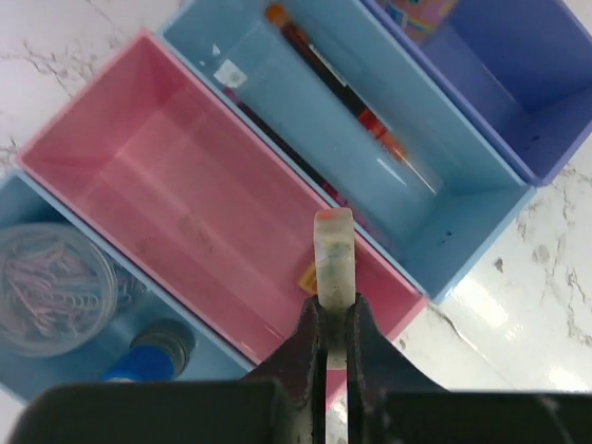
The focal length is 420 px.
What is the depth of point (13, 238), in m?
0.180
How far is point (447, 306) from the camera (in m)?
0.275
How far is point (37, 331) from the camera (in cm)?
18.8
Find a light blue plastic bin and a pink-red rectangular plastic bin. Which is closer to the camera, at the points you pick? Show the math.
Light blue plastic bin: pixel (26, 203), depth ≈ 17.5 cm
Pink-red rectangular plastic bin: pixel (159, 166), depth ≈ 23.3 cm
Compare the depths: 17.5 < 23.3
Answer: light blue plastic bin
